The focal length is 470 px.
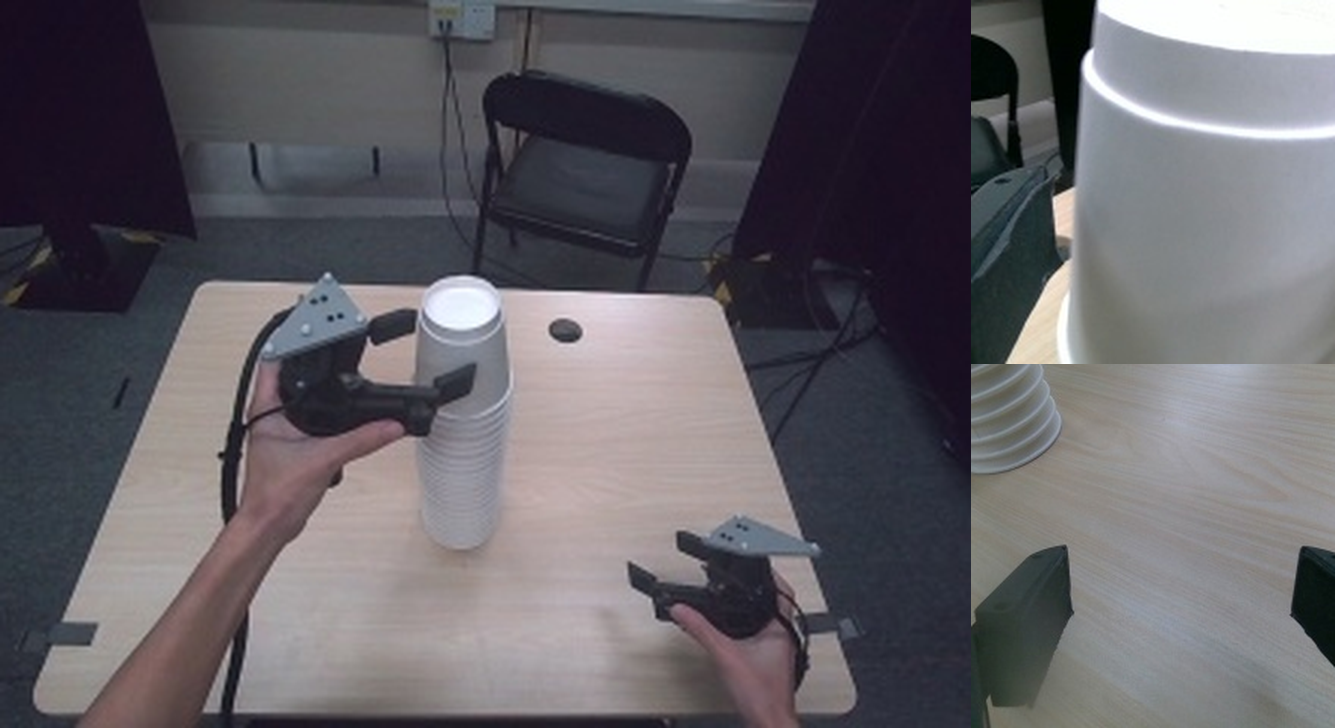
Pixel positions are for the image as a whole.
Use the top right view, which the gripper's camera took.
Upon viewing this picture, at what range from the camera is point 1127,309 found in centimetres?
10.1

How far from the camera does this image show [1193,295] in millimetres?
92

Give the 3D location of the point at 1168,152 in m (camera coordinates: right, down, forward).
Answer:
(0.003, -0.005, 0.082)

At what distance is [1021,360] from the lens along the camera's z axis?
418 mm

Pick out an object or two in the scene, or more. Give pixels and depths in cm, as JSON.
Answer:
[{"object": "top cup", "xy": [1237, 182], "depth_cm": 8.1}]

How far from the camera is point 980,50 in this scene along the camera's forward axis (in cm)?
92.4

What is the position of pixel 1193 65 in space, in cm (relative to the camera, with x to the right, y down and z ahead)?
(0.7, -1.9, 7.6)

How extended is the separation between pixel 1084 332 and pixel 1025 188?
0.139 feet

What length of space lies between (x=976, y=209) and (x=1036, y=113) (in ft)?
6.312

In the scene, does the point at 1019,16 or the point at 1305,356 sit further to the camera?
the point at 1019,16

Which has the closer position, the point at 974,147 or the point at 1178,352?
the point at 1178,352

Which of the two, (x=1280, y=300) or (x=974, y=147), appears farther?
(x=974, y=147)

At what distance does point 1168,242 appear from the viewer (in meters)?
0.089

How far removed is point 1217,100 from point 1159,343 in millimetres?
53

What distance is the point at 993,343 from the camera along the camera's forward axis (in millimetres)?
78

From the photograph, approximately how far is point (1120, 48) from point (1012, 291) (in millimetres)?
47

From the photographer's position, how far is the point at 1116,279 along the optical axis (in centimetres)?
10.0

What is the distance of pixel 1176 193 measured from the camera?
85mm
